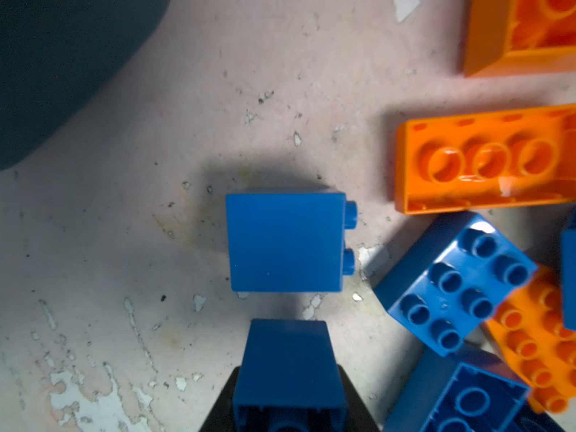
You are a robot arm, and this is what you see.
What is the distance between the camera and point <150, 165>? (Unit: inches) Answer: 4.3 in
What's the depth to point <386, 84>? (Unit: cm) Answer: 10.0 cm
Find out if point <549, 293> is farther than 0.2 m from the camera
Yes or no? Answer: no
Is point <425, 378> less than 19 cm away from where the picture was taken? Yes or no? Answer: yes
